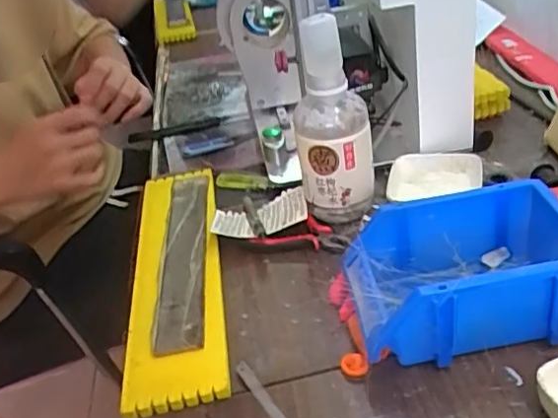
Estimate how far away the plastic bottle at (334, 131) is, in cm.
60.3
